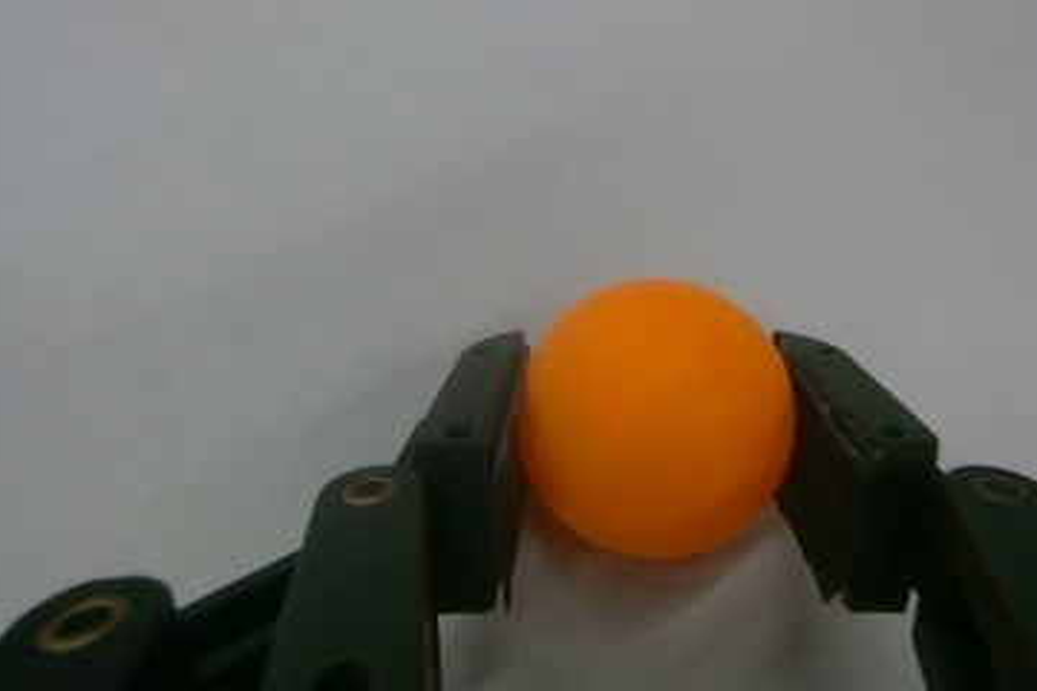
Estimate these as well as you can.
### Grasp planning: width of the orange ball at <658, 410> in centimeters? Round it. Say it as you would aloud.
Three centimetres.

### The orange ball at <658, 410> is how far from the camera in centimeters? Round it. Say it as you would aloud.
Seven centimetres.

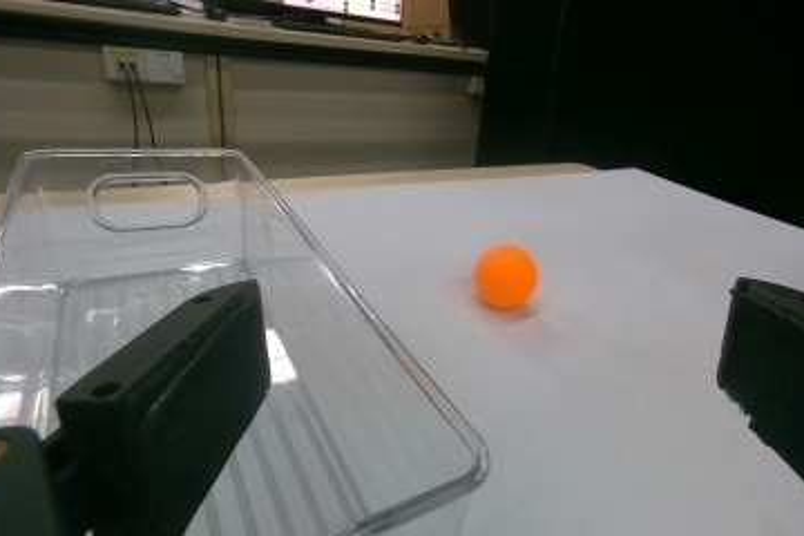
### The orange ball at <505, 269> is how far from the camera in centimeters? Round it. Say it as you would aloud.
Twenty-nine centimetres.

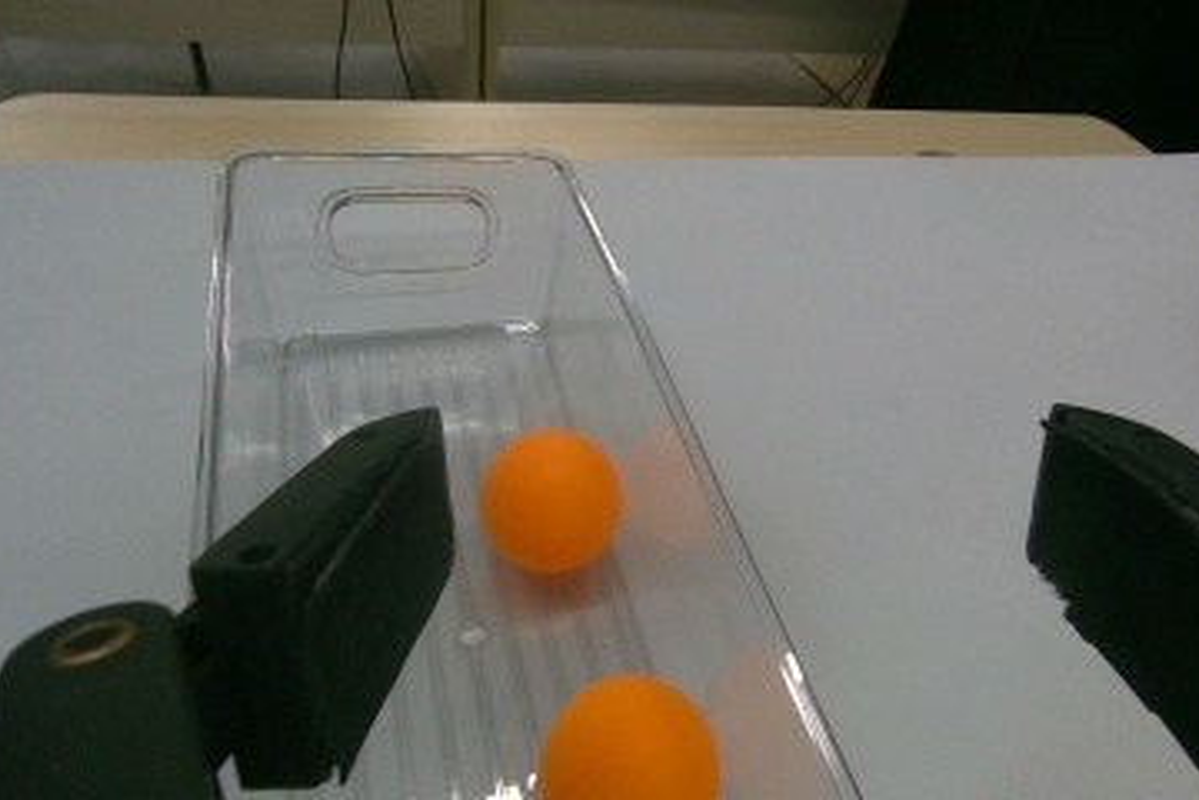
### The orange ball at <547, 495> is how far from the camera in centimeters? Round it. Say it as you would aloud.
Nineteen centimetres.

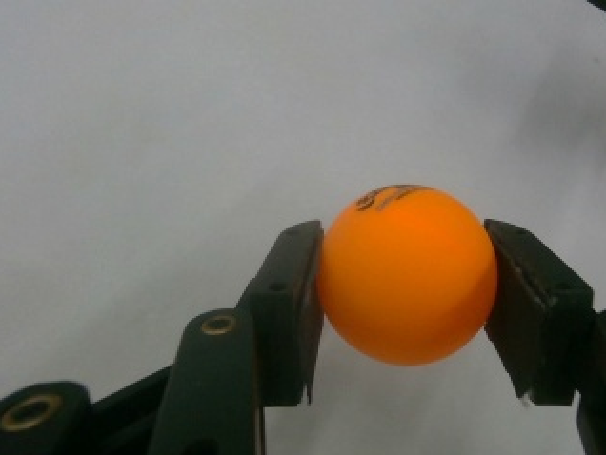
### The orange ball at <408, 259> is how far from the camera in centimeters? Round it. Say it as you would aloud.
Seven centimetres.

